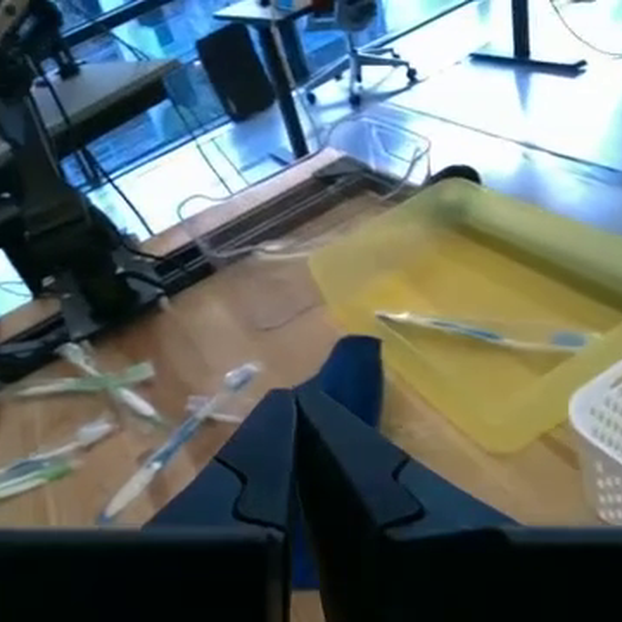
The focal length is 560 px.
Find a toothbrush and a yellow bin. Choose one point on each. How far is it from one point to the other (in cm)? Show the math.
Toothbrush: pixel (239, 379), depth ≈ 53.7 cm
Yellow bin: pixel (469, 258), depth ≈ 56.3 cm
Offset across the image ≈ 25.9 cm
Depth offset = 56.3 - 53.7 = 2.6 cm
Distance = √(offset across the image² + depth offset²) = √(25.9² + 2.6²) = 26.0 cm
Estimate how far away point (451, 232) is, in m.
0.593
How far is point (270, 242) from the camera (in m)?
0.709
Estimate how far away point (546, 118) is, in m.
2.493
